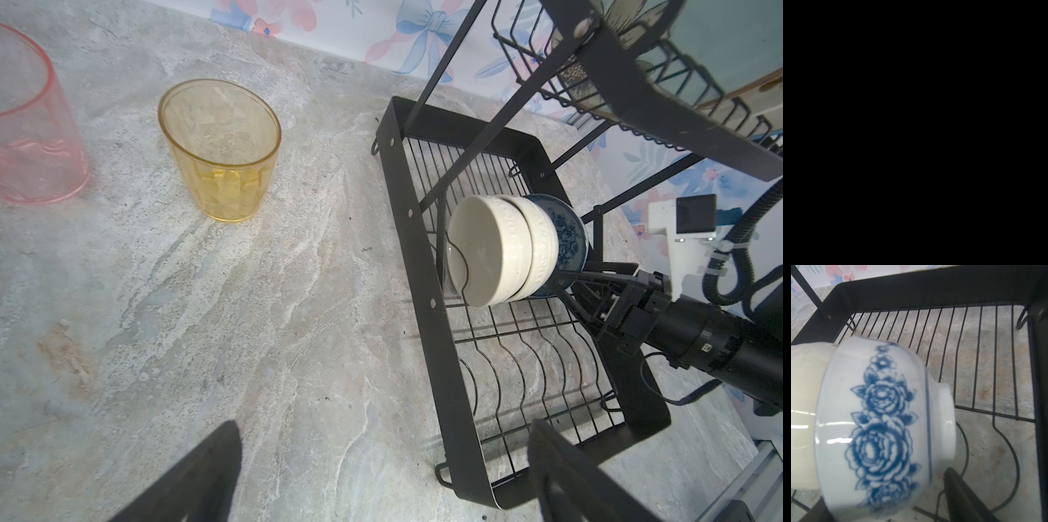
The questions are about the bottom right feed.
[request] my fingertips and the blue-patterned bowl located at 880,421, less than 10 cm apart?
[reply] Yes.
